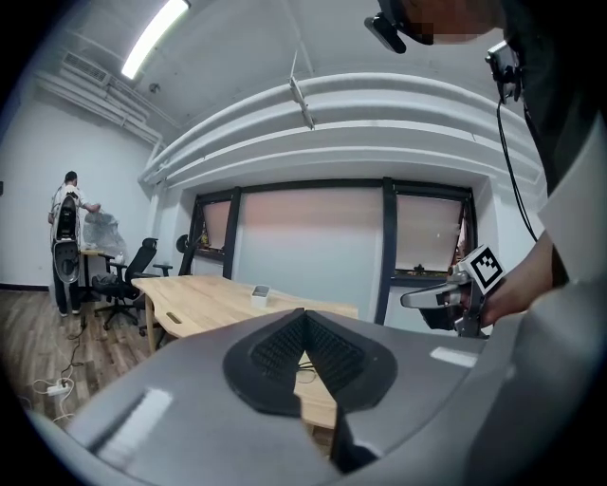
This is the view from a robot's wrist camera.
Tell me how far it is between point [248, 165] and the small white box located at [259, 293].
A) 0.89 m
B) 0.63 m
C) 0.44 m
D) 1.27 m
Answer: D
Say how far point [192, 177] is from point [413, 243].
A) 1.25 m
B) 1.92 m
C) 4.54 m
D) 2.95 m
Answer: D
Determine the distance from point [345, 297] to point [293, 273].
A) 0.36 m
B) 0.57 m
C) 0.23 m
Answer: B
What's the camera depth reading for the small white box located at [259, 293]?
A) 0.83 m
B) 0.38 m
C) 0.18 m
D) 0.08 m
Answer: A
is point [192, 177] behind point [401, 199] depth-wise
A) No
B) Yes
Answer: B
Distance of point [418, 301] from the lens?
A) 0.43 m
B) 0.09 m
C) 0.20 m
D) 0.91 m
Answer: C
